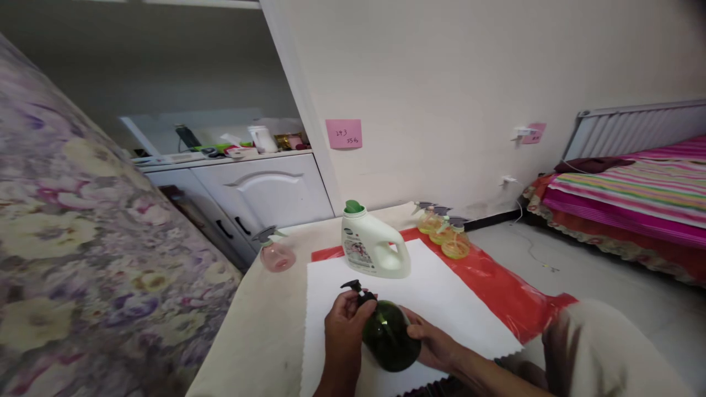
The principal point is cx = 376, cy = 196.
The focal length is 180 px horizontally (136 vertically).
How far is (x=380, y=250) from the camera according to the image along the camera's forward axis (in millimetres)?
476

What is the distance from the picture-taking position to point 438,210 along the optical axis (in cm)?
55.4

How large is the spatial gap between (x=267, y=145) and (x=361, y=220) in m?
0.618

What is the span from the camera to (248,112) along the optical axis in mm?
864

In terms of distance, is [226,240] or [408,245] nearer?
[408,245]

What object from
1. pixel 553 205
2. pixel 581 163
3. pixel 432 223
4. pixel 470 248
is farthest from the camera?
pixel 553 205

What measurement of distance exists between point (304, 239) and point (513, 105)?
127.3 cm

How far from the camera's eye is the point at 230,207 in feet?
2.438

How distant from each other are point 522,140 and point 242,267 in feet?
5.917

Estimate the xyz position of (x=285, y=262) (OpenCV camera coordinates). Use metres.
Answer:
(-0.290, 0.279, 0.574)

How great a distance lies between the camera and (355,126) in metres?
0.714

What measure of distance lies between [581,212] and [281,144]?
5.262ft

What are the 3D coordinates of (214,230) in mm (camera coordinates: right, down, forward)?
(-699, 193, 775)

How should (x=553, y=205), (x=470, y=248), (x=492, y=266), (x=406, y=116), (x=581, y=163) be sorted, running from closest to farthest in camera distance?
(x=492, y=266) → (x=470, y=248) → (x=406, y=116) → (x=581, y=163) → (x=553, y=205)

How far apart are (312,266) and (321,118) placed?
679mm

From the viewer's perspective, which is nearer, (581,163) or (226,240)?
(226,240)

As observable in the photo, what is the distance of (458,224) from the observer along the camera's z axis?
490mm

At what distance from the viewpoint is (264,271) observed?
578 millimetres

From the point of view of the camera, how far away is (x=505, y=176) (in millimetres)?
1155

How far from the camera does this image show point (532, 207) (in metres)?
1.214

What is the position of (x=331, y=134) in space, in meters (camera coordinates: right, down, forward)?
(-0.177, -0.322, 0.699)

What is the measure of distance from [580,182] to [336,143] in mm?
1248

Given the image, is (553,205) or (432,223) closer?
(432,223)
